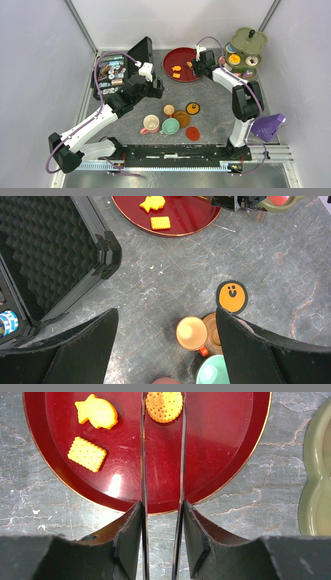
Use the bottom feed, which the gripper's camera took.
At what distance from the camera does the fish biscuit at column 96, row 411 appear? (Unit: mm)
About 211 mm from the camera.
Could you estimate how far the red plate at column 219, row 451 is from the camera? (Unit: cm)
22.3 cm from the camera.
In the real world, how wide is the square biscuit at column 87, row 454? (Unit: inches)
Probably around 1.3 in.
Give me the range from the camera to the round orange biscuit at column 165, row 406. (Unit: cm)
Close to 20.9 cm.
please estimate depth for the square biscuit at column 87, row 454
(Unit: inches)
About 8.8 in from the camera.
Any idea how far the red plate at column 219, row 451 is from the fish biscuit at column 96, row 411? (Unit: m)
Somewhere around 0.165 m.
